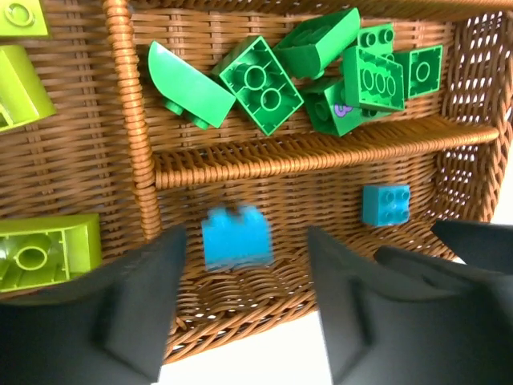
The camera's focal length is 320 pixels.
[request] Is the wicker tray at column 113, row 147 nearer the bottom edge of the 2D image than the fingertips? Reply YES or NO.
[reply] NO
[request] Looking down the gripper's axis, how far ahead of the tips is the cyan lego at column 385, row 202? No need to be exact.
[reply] 74 millimeters
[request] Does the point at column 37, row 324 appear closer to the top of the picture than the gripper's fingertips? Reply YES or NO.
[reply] NO
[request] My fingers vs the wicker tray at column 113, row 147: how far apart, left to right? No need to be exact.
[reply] 76 millimeters left
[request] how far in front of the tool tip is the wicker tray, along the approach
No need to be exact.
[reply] 53 millimeters
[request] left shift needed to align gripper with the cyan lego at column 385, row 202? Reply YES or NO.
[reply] NO
